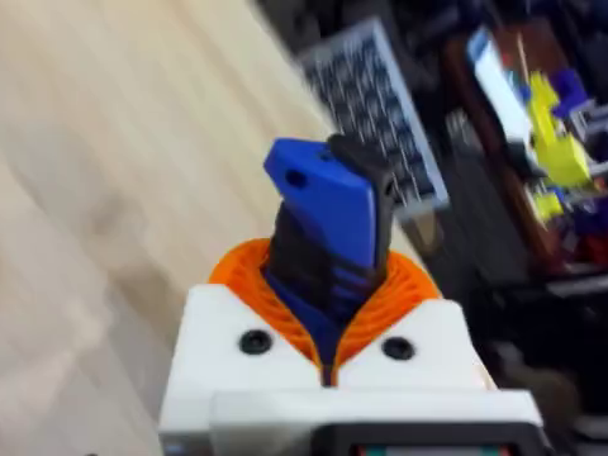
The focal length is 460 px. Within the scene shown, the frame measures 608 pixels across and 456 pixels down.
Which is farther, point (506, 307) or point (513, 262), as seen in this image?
point (513, 262)

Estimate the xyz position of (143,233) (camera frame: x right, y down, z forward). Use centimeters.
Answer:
(-11.0, 0.4, 32.3)

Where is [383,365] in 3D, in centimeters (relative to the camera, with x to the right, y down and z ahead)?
(2.2, 3.9, 13.1)

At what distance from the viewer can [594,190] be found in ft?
4.873

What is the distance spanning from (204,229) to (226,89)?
0.145m

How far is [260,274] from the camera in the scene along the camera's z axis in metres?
0.172

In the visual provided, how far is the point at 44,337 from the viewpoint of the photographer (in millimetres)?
262

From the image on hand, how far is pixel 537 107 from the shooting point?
1621 mm

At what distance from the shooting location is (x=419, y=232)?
2179 mm

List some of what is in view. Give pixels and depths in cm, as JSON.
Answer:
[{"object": "blue screwdriver", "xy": [329, 209], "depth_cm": 15.8}]

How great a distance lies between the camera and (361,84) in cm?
147.6

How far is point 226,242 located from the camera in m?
0.372

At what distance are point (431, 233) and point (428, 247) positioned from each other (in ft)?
0.295

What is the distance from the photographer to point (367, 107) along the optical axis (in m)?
1.474

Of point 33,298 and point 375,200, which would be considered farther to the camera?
point 33,298

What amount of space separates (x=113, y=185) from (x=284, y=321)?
215mm

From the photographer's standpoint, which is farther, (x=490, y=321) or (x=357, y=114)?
(x=490, y=321)

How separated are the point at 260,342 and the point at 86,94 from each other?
26.7cm
